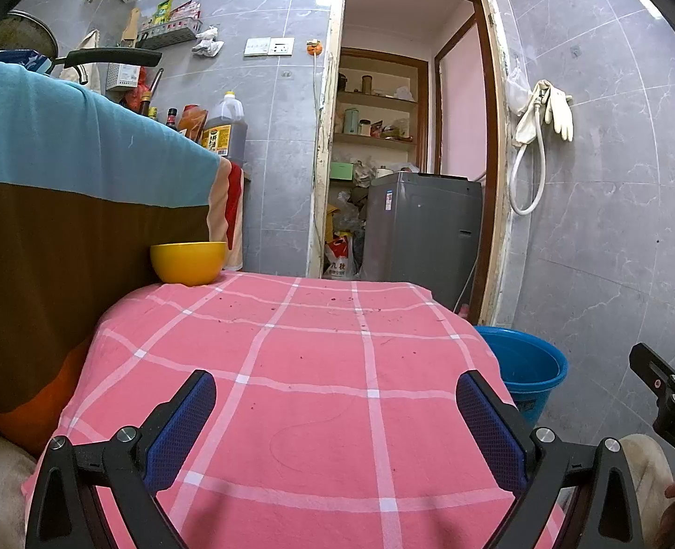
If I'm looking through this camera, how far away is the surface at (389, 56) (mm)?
About 1837 millimetres.
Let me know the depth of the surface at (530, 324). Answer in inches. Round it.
Maybe 36 inches.
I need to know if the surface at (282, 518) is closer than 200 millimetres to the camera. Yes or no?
Yes
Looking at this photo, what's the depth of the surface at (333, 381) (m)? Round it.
It's roughly 0.22 metres from the lens.
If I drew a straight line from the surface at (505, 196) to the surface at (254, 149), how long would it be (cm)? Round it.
Roughly 92 centimetres.
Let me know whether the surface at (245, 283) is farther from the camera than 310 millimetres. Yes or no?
Yes
